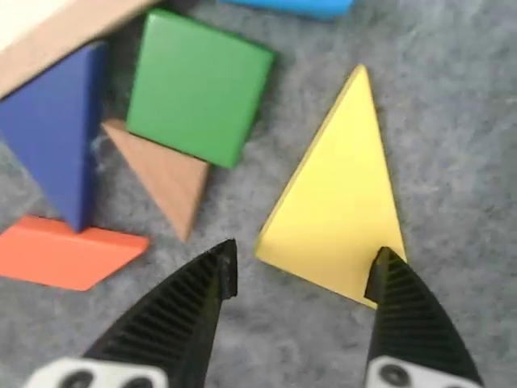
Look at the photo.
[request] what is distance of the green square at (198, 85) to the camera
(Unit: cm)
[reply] 10.7 centimeters
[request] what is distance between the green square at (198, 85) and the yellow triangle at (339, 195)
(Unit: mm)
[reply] 60 millimeters
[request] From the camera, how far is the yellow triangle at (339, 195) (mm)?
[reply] 127 millimeters
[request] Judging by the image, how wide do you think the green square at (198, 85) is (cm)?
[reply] 3.7 centimeters
